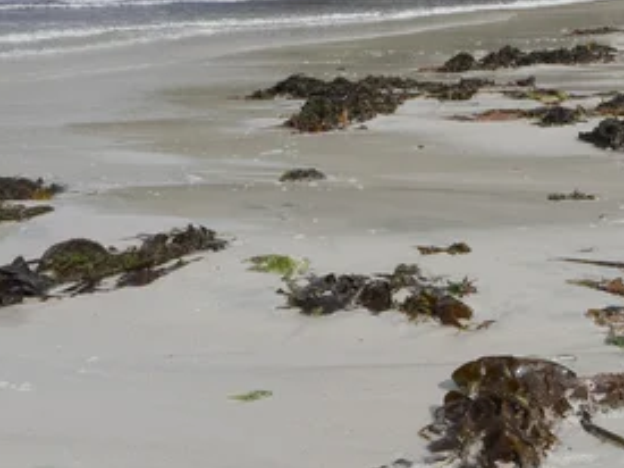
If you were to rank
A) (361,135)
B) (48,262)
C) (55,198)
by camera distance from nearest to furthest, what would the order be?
(48,262) → (55,198) → (361,135)

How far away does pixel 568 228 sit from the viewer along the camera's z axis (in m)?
5.69

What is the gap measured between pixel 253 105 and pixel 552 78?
462 centimetres

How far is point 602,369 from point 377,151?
494 centimetres

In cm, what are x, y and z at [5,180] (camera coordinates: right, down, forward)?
(-237, -41, 682)

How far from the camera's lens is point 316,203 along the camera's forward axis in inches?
256

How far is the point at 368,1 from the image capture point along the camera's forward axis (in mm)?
37748

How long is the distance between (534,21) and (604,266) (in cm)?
2052

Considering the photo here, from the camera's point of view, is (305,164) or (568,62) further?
(568,62)

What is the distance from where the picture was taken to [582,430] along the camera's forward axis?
3.23 metres

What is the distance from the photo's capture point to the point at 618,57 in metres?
15.4

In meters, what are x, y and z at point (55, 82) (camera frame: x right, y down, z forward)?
(-3.88, -2.28, 13.36)

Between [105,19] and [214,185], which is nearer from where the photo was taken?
[214,185]

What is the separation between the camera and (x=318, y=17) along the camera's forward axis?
93.8 feet

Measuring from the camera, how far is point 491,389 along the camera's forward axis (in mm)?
3237

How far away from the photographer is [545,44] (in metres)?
18.0

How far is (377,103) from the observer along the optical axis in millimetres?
10572

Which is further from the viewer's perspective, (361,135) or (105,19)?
(105,19)

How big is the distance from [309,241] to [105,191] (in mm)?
2201

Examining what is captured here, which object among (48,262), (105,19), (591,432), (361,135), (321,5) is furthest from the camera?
(321,5)

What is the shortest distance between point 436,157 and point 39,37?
51.3ft

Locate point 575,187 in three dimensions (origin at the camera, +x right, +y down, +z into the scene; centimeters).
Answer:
(199, -35, 685)

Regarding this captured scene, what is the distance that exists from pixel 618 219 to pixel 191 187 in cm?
319
